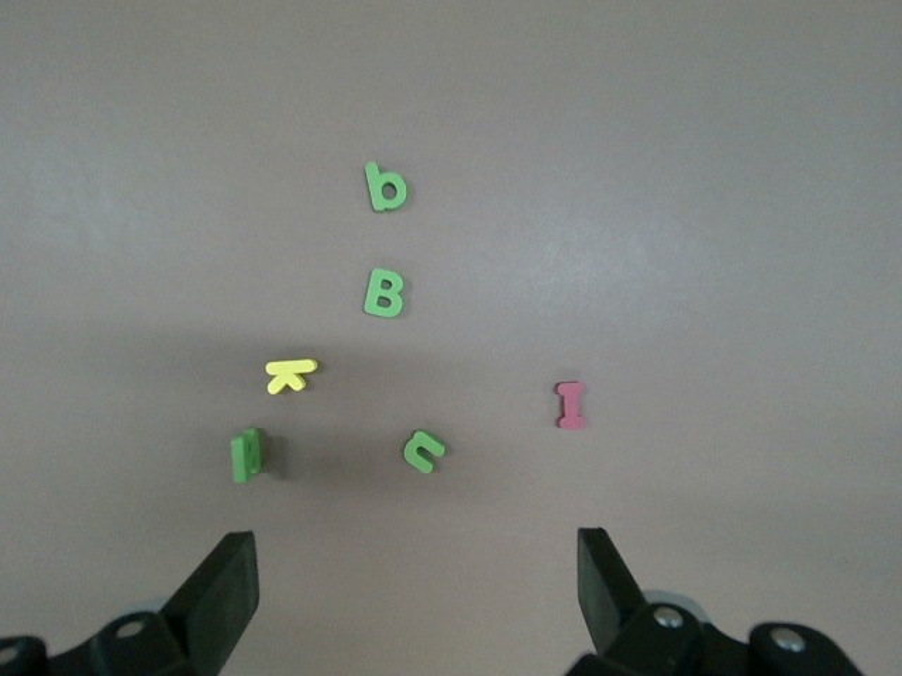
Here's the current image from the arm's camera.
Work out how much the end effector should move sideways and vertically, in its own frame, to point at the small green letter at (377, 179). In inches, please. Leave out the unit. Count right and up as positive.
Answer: (-1.5, 5.6)
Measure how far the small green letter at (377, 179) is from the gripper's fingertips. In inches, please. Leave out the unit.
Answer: 10.3
